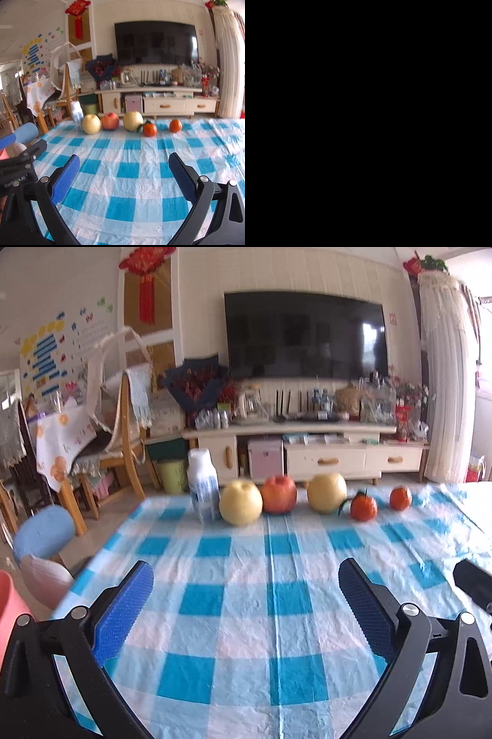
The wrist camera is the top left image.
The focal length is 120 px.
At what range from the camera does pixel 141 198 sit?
205 millimetres

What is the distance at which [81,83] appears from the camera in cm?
160.2

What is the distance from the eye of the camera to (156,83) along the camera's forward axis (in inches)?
56.80

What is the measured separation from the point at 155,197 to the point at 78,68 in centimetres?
168.3

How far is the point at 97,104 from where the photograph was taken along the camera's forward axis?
1664 millimetres

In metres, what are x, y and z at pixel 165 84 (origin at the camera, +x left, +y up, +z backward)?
(-0.569, 0.510, -1.391)

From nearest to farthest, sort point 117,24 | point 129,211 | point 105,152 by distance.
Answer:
point 129,211, point 105,152, point 117,24

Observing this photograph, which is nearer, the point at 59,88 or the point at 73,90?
the point at 59,88

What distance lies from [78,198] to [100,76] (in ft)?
4.85

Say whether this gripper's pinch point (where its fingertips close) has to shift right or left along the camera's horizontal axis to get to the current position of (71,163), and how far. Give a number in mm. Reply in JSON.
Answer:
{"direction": "left", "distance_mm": 49}

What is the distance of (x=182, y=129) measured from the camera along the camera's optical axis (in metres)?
0.43

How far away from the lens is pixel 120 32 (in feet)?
4.23

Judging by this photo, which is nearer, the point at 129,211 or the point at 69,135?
the point at 129,211

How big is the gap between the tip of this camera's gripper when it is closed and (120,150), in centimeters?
24.2

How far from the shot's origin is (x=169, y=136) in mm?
402

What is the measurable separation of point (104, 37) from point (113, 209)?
1.92 metres

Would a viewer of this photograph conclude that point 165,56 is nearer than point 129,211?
No

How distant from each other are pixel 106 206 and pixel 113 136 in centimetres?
27.8

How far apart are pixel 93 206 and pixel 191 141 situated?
36.6 cm

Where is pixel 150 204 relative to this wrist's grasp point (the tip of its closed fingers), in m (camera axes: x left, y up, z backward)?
(-0.055, -0.132, -0.060)

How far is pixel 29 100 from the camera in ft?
3.50

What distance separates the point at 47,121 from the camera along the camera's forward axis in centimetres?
156.7

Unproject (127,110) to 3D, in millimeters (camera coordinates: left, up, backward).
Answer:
(-59, 157, -1490)

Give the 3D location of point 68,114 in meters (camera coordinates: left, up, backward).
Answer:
(1.022, 0.141, -2.011)

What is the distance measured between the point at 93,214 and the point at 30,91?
153.4 cm

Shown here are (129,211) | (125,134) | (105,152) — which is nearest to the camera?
(129,211)

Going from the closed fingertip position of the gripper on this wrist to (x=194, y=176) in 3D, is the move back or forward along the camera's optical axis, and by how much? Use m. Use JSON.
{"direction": "back", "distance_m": 0.060}
